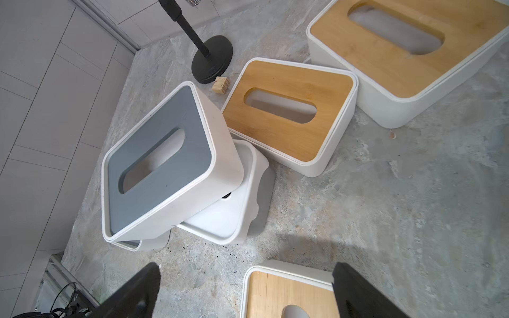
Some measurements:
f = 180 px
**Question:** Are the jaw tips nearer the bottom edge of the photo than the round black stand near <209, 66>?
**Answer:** Yes

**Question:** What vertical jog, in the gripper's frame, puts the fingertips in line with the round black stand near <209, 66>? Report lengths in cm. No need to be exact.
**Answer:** 10 cm up

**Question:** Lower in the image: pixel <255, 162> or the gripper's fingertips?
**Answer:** The gripper's fingertips

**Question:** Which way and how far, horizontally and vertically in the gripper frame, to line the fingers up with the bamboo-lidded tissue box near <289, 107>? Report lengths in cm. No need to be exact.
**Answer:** 6 cm right, 4 cm up

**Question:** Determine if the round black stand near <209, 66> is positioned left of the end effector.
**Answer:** Yes

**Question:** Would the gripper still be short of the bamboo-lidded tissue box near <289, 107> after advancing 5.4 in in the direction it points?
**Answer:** Yes

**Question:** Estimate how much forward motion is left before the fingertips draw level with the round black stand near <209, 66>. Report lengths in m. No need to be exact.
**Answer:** 0.42 m

